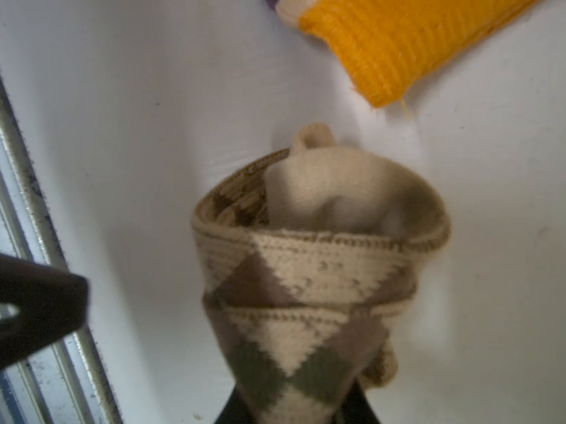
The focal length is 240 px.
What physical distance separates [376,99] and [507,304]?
96 mm

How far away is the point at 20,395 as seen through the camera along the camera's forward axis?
155 millimetres

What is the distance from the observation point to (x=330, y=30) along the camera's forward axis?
71mm

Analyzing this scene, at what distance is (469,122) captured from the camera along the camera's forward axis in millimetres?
83

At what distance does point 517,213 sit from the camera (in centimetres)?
8.7

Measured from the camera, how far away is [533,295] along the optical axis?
0.300 ft

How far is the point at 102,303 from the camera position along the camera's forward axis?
5.29 inches

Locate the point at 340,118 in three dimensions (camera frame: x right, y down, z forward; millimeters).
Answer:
(23, -35, 91)

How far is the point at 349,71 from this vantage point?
0.072 m

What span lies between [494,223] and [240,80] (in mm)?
114

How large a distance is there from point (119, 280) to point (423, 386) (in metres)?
0.158

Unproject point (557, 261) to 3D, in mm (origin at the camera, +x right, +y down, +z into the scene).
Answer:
(107, 18, 87)

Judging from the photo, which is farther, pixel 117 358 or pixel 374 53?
pixel 117 358

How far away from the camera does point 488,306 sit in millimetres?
96

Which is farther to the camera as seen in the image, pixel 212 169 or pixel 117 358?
pixel 117 358

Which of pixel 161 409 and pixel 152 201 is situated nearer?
pixel 152 201

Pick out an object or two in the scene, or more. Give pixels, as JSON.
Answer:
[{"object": "tan-and-brown argyle sock", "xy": [315, 286]}]

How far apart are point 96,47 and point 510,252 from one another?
19.2cm
